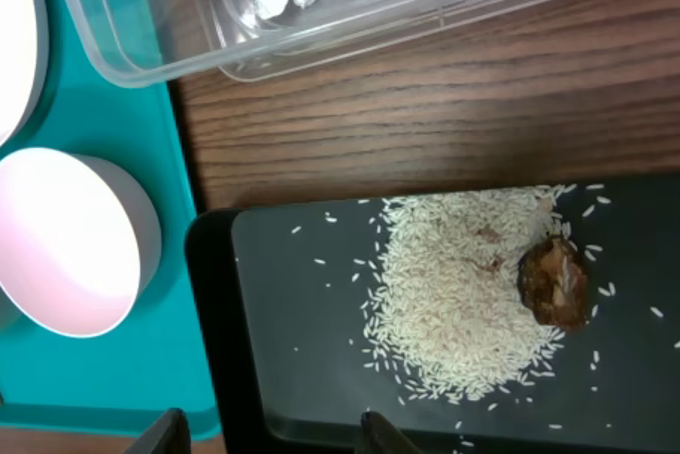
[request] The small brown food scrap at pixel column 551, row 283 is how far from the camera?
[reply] Approximately 22.6 centimeters
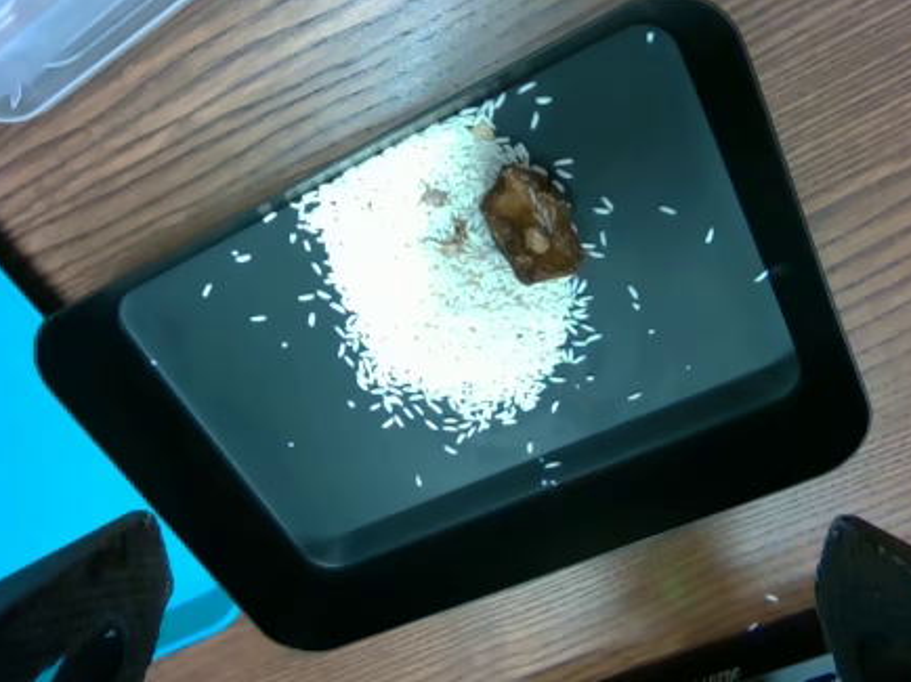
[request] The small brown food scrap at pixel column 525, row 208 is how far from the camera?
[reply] Approximately 24.0 centimeters
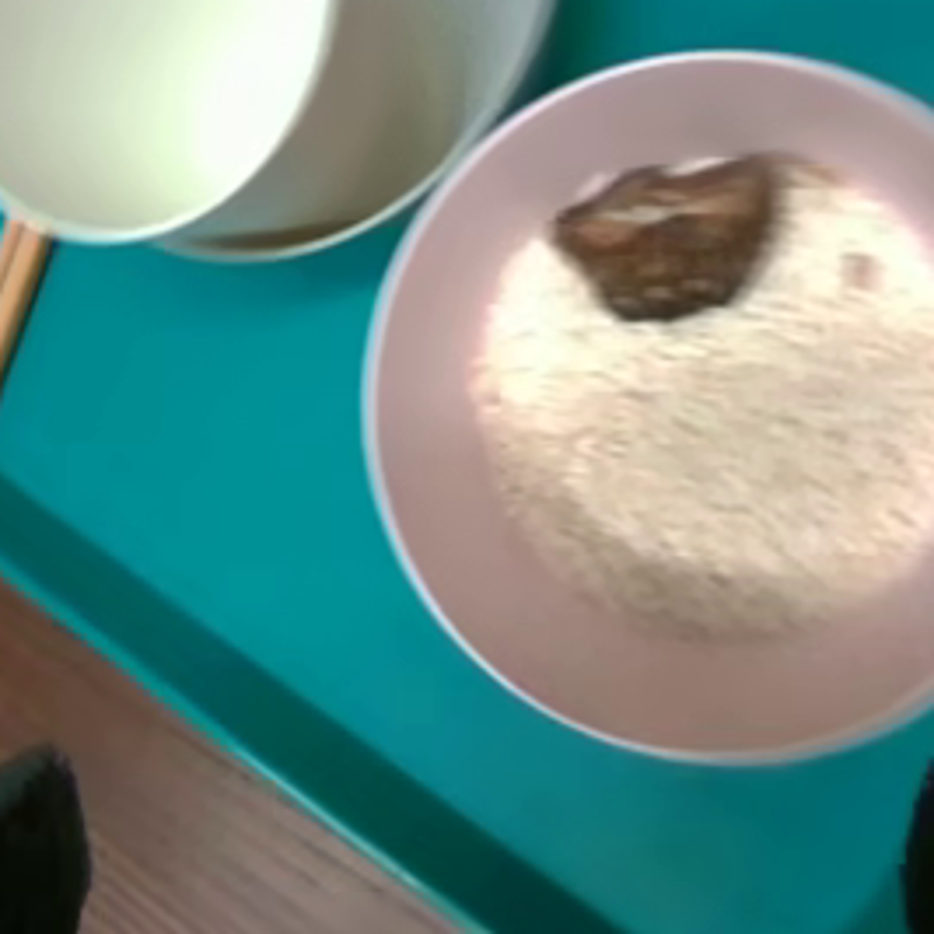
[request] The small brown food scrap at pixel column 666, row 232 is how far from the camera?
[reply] Approximately 21.2 centimeters
